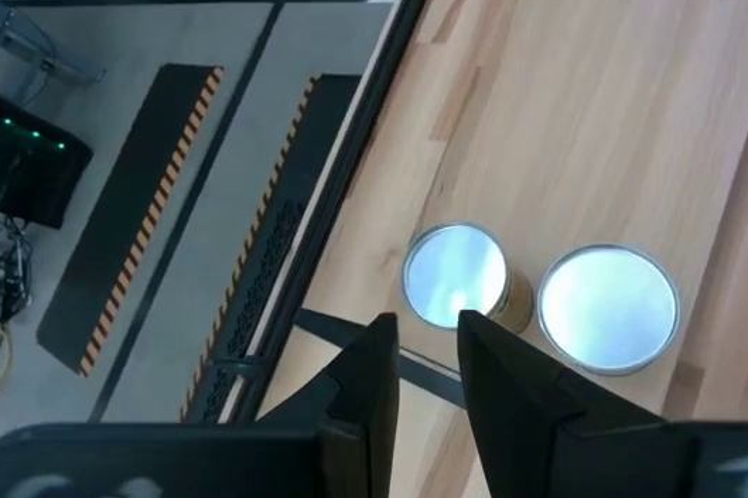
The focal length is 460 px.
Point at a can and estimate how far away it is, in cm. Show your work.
Location: (607, 299)
Edge pixels: (608, 245), (608, 374)
Apparent span = 374 - 245 = 129 px
Actual span: about 6.8 cm
Distance = focal length * actual span / apparent span = 460 * 6.8 / 129 = 24.2 cm
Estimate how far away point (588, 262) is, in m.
0.251
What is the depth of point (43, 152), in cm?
206.3
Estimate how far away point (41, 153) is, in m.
2.059
